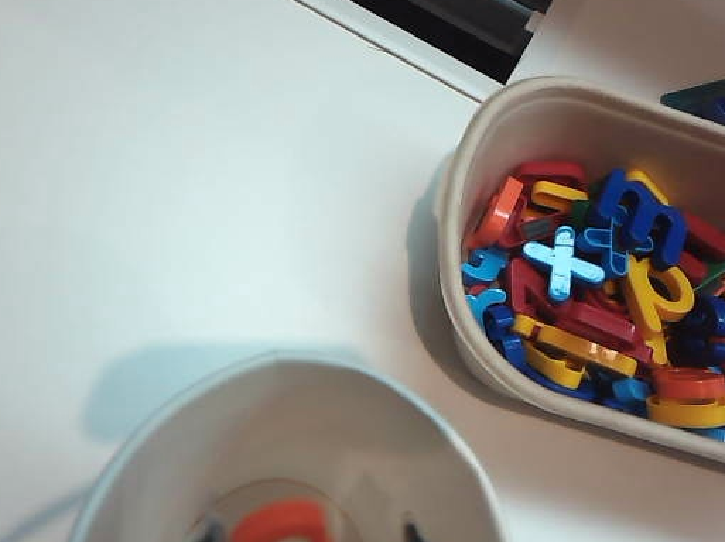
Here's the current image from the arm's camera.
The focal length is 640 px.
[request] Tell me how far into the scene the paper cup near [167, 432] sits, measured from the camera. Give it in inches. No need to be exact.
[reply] 4 inches.
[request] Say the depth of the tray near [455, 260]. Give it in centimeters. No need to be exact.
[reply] 18 centimeters.
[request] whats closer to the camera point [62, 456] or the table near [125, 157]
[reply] Point [62, 456].
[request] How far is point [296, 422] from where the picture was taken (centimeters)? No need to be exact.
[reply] 14 centimeters.
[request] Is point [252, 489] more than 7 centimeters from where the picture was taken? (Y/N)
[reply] Y.
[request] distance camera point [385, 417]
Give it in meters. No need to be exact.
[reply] 0.12 meters.
